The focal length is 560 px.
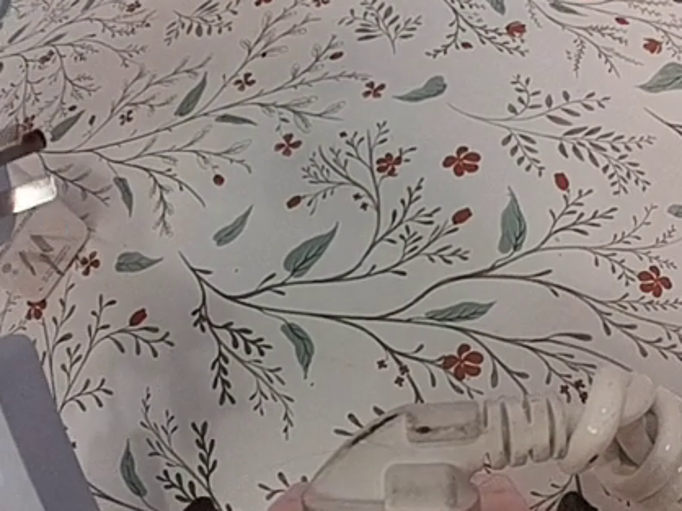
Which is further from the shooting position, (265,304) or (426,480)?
(265,304)

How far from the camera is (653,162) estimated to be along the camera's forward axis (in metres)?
0.229

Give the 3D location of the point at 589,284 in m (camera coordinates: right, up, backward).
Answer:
(0.104, -0.013, -0.217)

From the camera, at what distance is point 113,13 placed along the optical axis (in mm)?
407

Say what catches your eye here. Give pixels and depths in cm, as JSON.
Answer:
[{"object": "worn white plug", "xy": [403, 497], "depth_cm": 8.9}]

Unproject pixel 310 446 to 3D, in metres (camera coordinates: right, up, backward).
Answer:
(-0.013, -0.080, -0.224)

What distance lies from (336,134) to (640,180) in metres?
0.153

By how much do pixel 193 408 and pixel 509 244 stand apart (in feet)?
0.528

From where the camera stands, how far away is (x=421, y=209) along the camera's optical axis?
0.253 metres

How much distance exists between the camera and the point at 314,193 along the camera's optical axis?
0.899ft

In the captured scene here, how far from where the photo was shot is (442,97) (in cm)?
27.6

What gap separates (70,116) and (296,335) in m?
0.251

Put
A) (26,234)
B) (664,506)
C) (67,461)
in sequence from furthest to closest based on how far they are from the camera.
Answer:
1. (26,234)
2. (67,461)
3. (664,506)

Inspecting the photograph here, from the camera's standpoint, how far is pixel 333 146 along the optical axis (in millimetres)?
283

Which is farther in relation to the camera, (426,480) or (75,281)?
(75,281)

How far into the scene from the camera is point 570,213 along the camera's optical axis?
23.2 centimetres

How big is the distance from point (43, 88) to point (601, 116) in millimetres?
402

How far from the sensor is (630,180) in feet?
0.751
